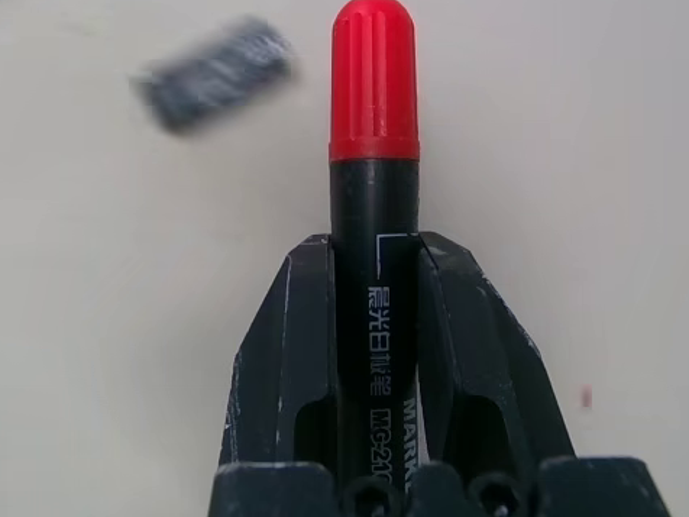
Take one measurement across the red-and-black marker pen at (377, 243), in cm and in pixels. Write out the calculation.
True size: about 1.8 cm
Edge pixels: (332, 243), (419, 243)
Size in pixels = 419 - 332 = 87 px
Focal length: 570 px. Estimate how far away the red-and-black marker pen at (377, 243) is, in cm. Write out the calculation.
Distance from the camera = focal length * true size / size in pixels = 570 * 1.8 / 87 = 11.8 cm
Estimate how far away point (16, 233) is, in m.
0.17
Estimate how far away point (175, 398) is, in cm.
17.9
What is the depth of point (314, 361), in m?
0.09
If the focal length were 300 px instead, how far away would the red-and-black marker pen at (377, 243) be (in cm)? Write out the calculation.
Distance from the camera = focal length * true size / size in pixels = 300 * 1.8 / 87 = 6.2 cm
